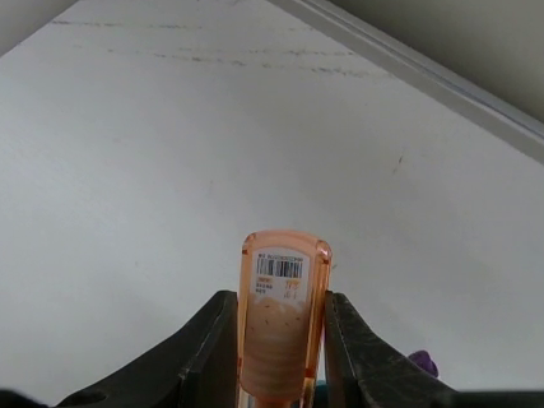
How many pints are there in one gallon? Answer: Eight pints
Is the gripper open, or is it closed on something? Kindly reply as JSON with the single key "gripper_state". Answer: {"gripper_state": "closed on an object"}
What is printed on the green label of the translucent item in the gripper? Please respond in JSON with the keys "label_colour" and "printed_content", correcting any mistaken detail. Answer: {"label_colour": "white, not green", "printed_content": "a barcode and small text"}
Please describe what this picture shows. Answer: A translucent orange object bearing a barcode label is held between two black gripper fingers above a white surface with some dark scuff marks, and a small purple object is partly visible behind the right finger.
Seen from the camera, which is farther off, the point at <315, 260> or the point at <379, 94>? Tell me briefly. Answer: The point at <379, 94> is the more distant one.
